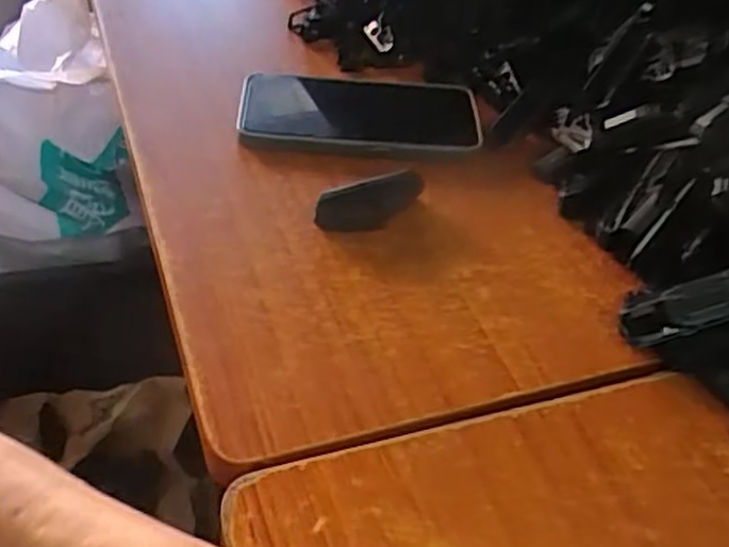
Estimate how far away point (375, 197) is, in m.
0.458
